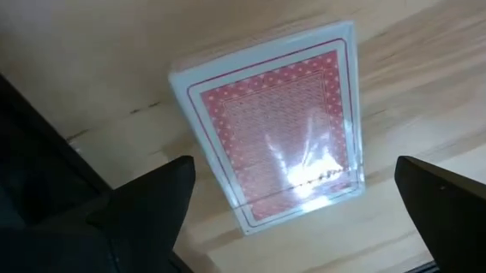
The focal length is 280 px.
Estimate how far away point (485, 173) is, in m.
0.201
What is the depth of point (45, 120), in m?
0.111
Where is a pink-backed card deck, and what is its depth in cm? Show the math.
Pixel: (275, 123)
Edge pixels: (206, 155), (358, 105)
Span in the image = √((358 − 206)² + (155 − 105)²) = 160 px
Real span ≈ 7.5 cm
Distance = focal length × real span / span in the image = 280 × 7.5 / 160 = 13.1 cm
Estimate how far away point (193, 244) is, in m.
0.171
